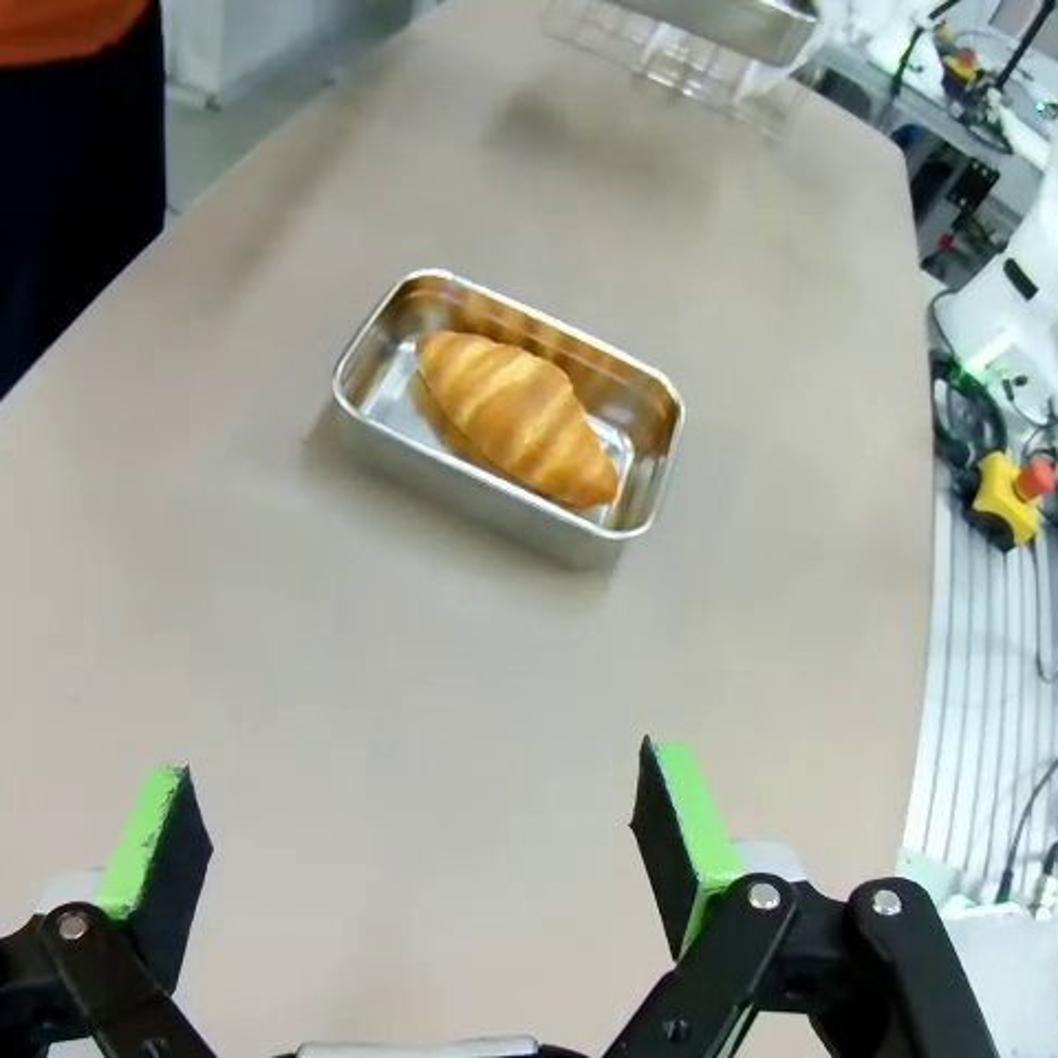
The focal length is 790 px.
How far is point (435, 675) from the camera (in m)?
0.398
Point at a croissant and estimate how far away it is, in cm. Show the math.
Position in the image: (505, 397)
Edges: (441, 331), (609, 499)
Span in pixels = √((609 - 441)² + (499 - 331)²) = 238 px
Physical span ≈ 14.1 cm
Distance = focal length × physical span / span in pixels = 790 × 14.1 / 238 = 46.8 cm
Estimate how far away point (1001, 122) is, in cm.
134.0
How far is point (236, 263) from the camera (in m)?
0.498
